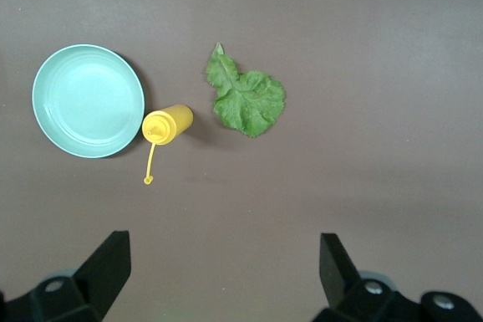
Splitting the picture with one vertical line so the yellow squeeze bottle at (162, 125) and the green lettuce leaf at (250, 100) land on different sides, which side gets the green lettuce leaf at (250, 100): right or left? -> right
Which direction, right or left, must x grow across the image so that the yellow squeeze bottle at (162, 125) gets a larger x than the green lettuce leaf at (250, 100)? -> left
